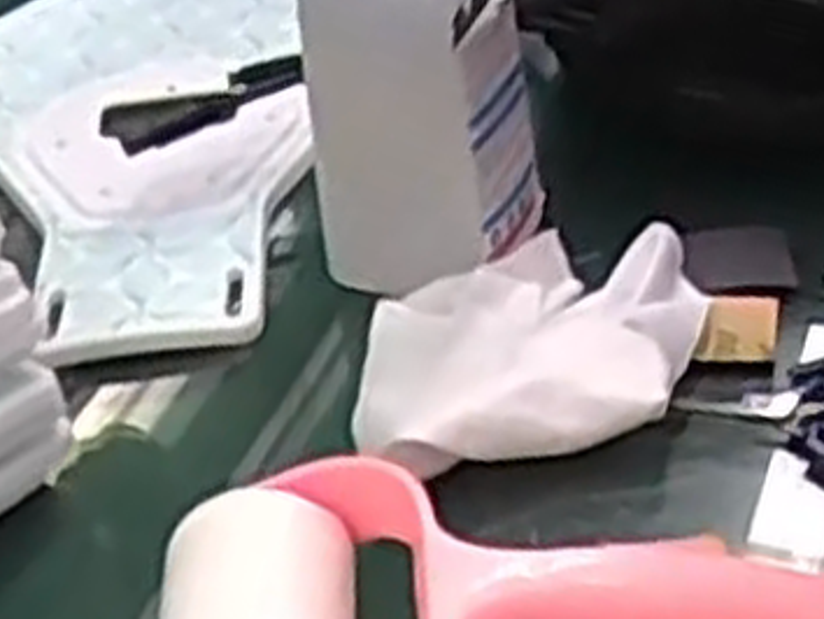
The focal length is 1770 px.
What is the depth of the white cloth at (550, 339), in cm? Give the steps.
Edges: (354, 443), (707, 297)
Real span ≈ 10.9 cm
Span in the image = √((707 − 354)² + (443 − 297)²) = 382 px
Depth = focal length × real span / span in the image = 1770 × 10.9 / 382 = 50.5 cm
